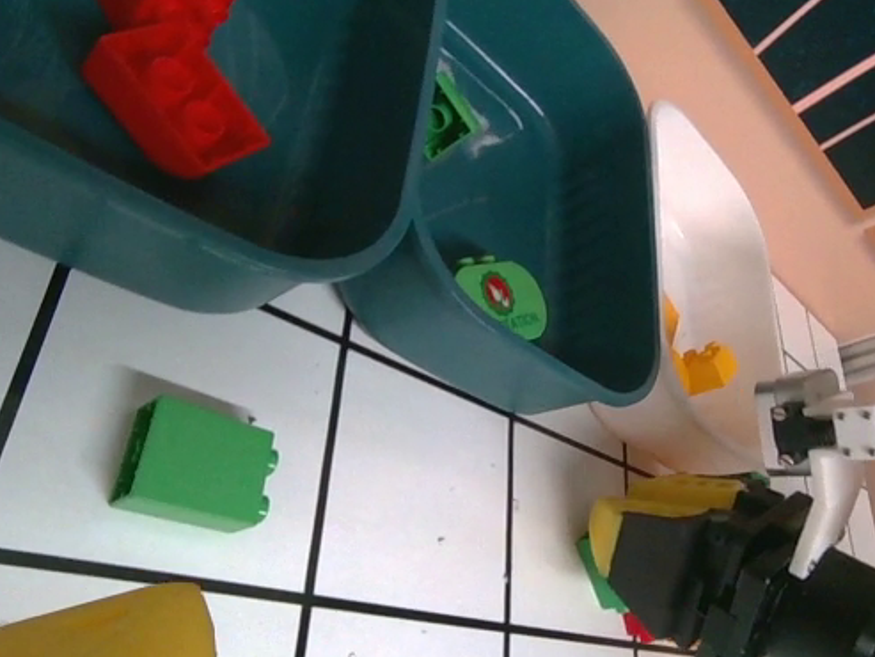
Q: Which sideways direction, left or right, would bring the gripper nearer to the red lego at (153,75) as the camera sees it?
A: Left.
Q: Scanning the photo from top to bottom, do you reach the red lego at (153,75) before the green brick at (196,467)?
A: Yes.
